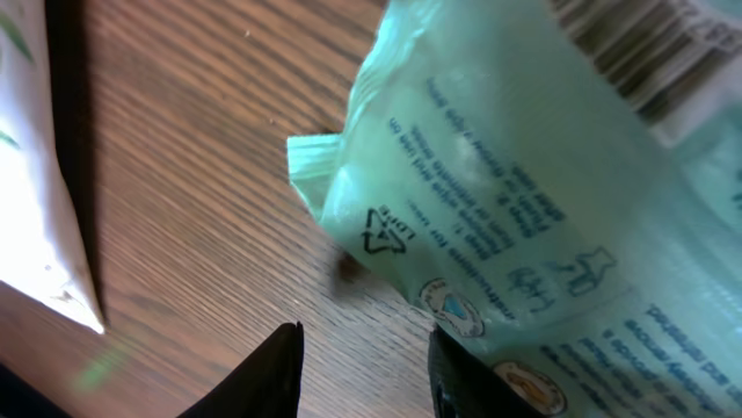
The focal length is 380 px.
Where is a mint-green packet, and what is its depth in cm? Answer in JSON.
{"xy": [495, 186], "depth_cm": 6.1}
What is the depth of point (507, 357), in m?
0.072
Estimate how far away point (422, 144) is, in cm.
6.4
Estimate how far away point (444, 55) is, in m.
0.060
